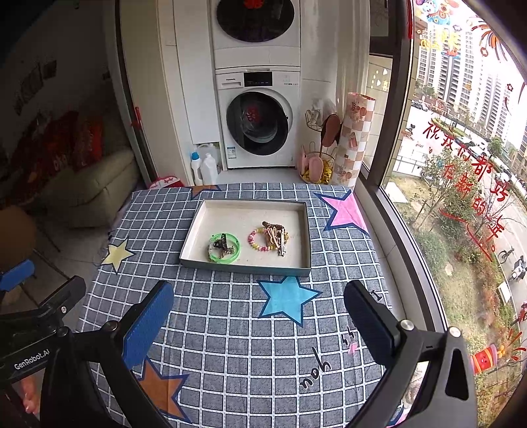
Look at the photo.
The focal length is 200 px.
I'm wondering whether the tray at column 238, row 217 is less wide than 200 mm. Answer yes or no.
No
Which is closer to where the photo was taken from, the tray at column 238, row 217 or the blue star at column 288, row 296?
blue star
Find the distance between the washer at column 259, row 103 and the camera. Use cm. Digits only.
115.7
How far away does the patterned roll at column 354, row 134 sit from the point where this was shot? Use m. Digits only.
0.956
